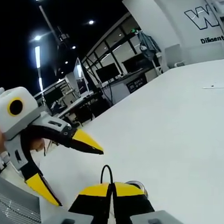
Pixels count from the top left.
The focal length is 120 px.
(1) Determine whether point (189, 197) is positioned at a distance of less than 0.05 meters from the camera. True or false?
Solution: false
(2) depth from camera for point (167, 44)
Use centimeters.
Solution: around 183.2 centimeters
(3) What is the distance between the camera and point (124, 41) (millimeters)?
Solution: around 3247 millimeters
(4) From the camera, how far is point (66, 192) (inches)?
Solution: around 7.9 inches
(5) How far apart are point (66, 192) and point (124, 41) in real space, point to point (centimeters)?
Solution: around 385.8 centimeters
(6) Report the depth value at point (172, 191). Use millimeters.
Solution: around 116 millimeters
